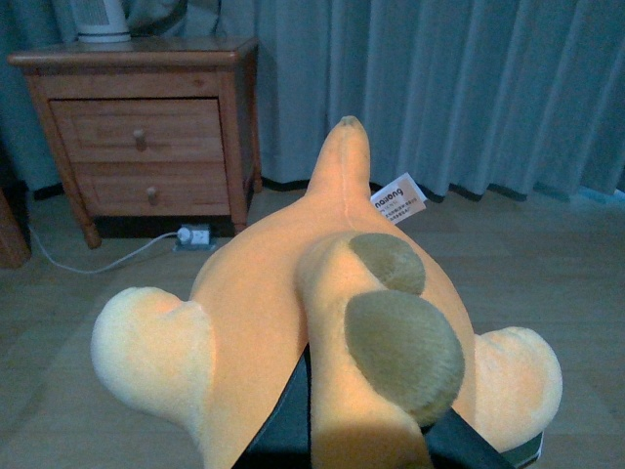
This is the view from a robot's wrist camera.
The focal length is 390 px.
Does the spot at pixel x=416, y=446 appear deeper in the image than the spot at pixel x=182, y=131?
No
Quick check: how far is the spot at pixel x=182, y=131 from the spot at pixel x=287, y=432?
90.5 cm
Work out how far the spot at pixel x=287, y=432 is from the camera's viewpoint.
6.5 cm
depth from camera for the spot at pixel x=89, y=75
82.2 cm
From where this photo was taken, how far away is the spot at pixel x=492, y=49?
112.5 cm
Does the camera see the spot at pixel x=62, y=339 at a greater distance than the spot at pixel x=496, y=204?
No
